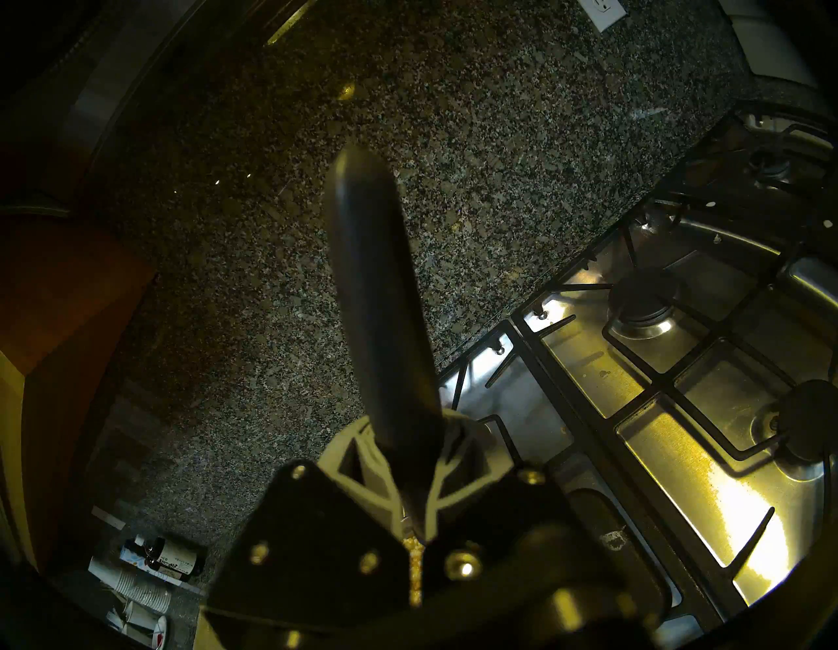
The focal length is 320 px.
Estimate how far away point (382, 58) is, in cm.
36.3
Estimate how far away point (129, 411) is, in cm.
55.2
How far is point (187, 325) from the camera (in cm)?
49.1
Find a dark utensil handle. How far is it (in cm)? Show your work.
Position in the image: (385, 330)
Edges: (344, 327), (421, 310)
Apparent size = sqrt((421 - 344)**2 + (327 - 310)**2) = 79 px
True size ~ 2.1 cm
Depth = focal length * true size / apparent size = 320 * 2.1 / 79 = 8.5 cm
